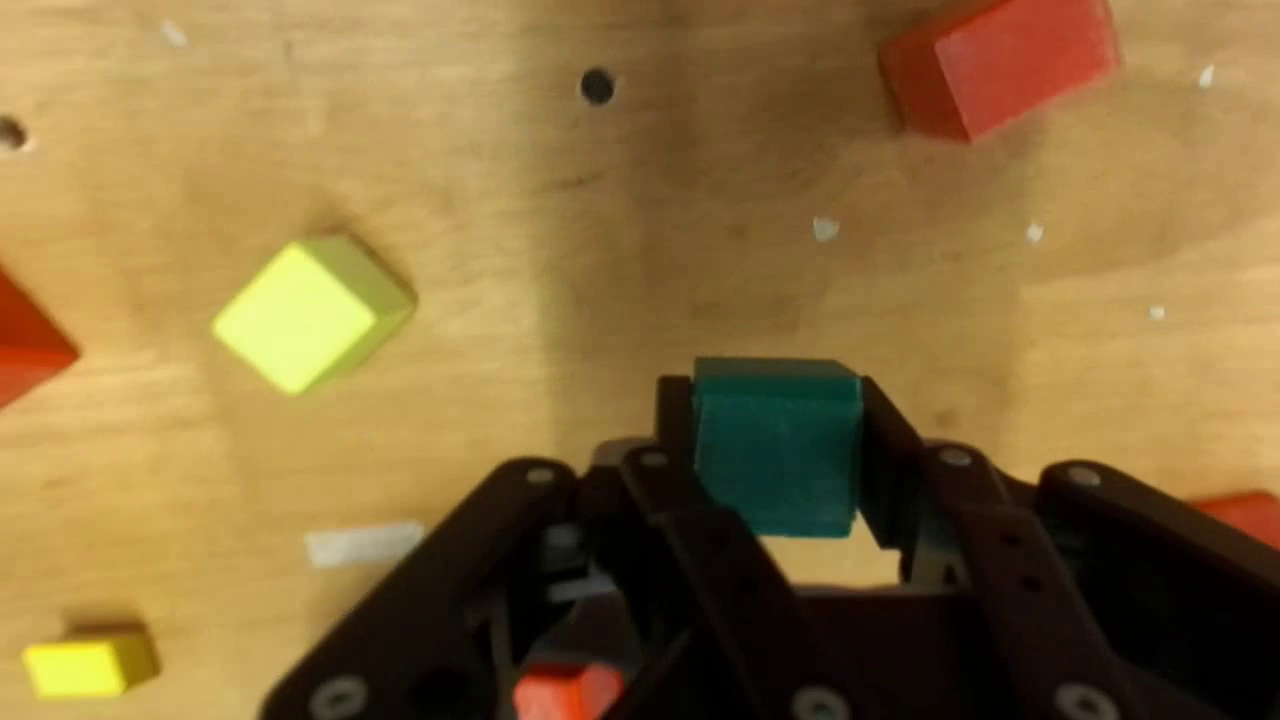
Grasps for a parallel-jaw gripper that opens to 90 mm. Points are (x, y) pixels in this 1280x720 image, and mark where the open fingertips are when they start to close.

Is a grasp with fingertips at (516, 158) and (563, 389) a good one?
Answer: No

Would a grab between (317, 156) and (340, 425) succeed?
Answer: Yes

